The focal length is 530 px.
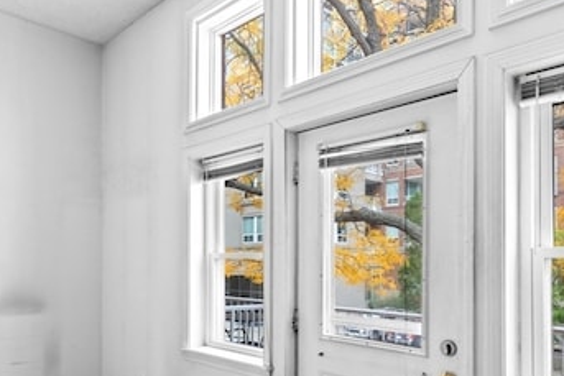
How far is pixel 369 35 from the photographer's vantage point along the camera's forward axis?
268 centimetres

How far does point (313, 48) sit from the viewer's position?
9.46ft

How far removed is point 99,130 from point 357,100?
106 inches

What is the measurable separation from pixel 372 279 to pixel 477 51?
106cm

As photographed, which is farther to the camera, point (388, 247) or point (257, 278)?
point (257, 278)

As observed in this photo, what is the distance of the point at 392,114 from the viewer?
2.42 metres

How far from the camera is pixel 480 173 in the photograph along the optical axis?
200cm

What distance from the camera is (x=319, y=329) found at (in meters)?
2.61

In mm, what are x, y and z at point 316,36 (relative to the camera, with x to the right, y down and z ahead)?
(180, -778, 2894)

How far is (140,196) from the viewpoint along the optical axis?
3.93 m

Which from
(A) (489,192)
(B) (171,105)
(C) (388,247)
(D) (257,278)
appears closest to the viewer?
(A) (489,192)

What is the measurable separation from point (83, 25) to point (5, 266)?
1.91 metres

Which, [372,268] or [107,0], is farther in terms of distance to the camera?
[107,0]

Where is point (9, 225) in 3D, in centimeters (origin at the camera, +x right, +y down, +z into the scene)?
(-200, 28, 387)

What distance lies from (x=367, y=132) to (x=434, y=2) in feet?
2.02

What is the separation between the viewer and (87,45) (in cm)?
446

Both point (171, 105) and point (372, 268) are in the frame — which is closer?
point (372, 268)

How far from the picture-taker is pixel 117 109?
14.0ft

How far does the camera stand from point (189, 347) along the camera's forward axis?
3335 mm

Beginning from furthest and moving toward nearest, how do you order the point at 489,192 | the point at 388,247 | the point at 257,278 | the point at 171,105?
the point at 171,105 > the point at 257,278 > the point at 388,247 > the point at 489,192

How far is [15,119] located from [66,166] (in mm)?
486

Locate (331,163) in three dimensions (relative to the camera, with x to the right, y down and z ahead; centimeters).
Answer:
(24, -11, 265)

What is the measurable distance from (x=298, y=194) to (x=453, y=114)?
0.90m
